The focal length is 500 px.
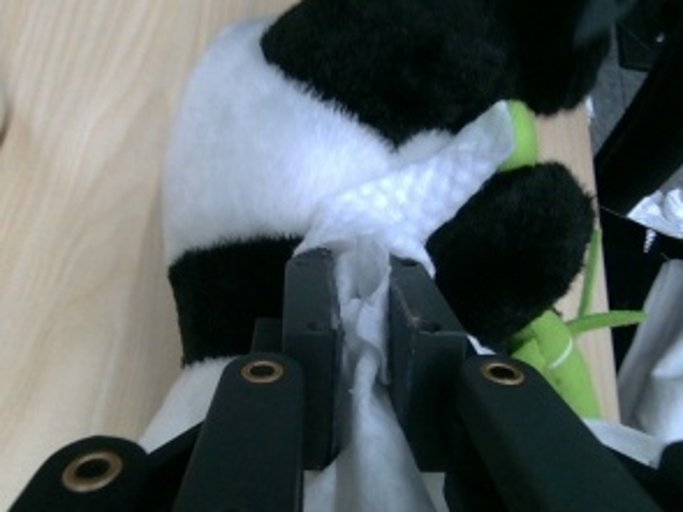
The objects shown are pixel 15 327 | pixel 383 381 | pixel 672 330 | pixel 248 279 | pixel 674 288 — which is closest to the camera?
pixel 383 381

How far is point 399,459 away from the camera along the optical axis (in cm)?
7.5

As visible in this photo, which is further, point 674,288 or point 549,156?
point 674,288

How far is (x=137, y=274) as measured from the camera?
224 millimetres

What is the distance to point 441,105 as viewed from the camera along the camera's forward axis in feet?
0.416

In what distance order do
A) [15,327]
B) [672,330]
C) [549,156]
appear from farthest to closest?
[672,330], [549,156], [15,327]

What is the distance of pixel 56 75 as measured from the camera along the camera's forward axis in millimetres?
254

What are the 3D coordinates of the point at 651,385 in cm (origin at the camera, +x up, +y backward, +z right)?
(-7.7, -30.8, 18.2)

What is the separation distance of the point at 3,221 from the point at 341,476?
8.66 inches

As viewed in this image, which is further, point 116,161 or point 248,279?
point 116,161

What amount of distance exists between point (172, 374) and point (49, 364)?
5.2cm

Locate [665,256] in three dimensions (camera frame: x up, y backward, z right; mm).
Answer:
(0, -440, 271)

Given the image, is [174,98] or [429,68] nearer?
[429,68]

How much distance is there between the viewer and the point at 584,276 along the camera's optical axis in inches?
10.06

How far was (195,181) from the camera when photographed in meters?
0.117

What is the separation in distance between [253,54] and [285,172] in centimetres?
3.4

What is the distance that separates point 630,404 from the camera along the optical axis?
1.060 feet

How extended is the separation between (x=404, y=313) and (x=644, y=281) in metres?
0.400

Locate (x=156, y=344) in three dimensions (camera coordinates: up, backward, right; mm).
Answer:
(-39, -214, -81)

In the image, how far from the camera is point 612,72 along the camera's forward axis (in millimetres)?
1224

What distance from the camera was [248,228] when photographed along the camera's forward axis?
0.109 meters

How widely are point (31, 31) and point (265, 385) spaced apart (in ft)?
0.944

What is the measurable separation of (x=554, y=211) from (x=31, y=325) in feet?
0.686
